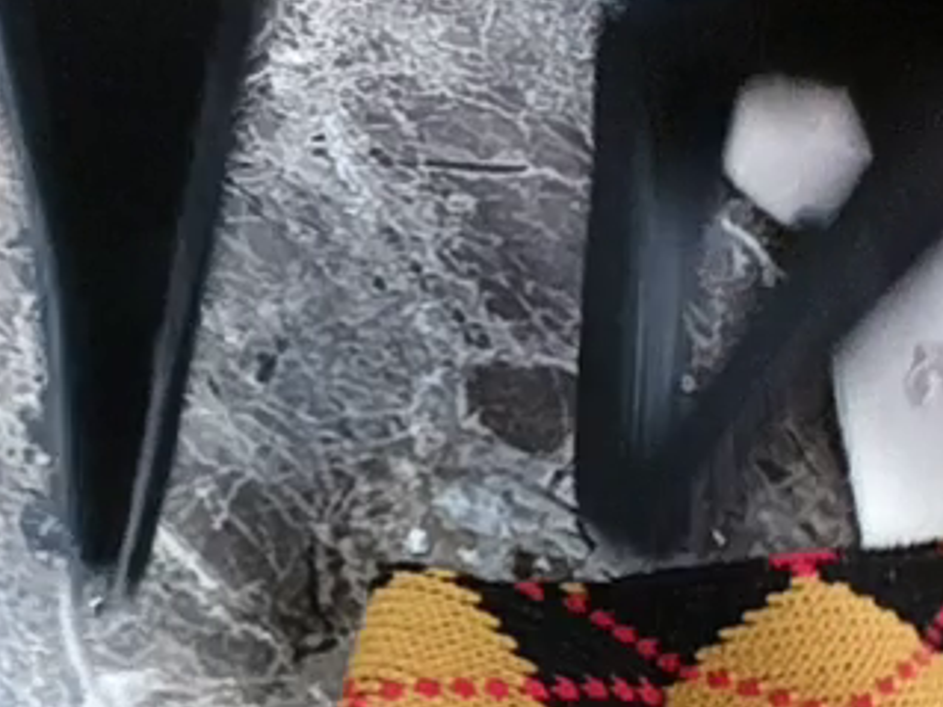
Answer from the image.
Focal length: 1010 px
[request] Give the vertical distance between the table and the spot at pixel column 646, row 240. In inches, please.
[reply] Measured up from the table, the spot at pixel column 646, row 240 is at 1.3 in.
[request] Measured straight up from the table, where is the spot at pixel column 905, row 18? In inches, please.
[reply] Measured up from the table, the spot at pixel column 905, row 18 is at 2.7 in.
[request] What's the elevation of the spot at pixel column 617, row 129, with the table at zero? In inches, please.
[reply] Relative to the table, the height of the spot at pixel column 617, row 129 is 1.5 in.
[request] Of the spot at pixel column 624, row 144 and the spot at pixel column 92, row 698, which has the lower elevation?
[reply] Of the spot at pixel column 624, row 144 and the spot at pixel column 92, row 698, the spot at pixel column 92, row 698 is lower.
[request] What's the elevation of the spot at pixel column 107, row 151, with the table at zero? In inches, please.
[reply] Relative to the table, the height of the spot at pixel column 107, row 151 is 2.8 in.
